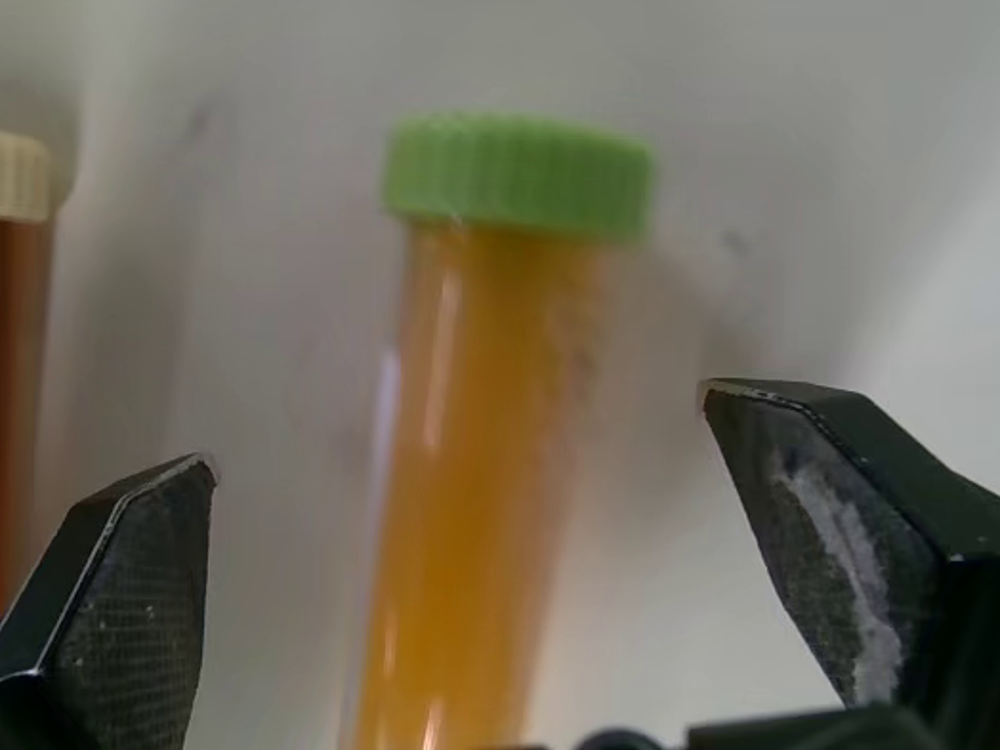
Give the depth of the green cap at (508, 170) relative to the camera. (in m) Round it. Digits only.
0.08
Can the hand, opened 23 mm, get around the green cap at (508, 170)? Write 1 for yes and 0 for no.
1
